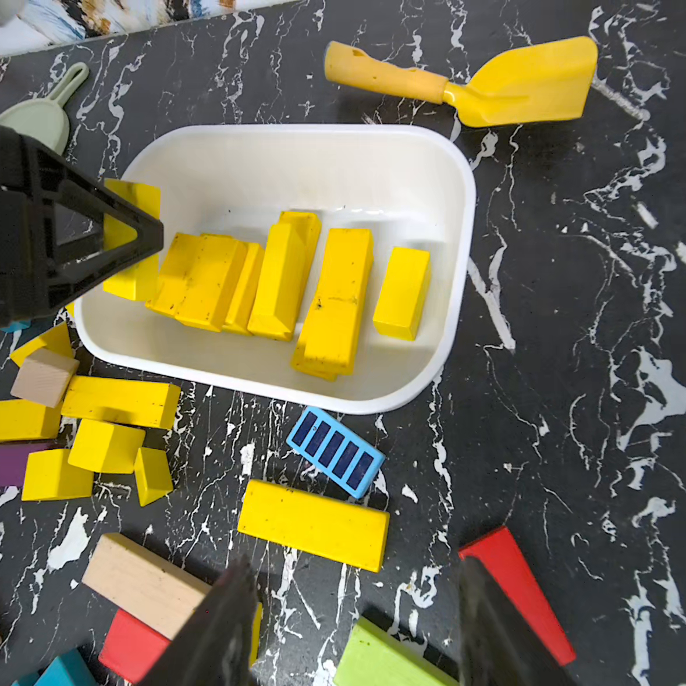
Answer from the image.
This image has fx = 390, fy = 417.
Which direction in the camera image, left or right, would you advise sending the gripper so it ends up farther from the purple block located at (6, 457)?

Right

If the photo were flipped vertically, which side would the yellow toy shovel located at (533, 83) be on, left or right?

Right

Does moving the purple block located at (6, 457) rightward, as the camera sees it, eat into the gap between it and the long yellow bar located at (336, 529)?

Yes

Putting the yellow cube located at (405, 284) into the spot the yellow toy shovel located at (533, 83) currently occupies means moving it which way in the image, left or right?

Right

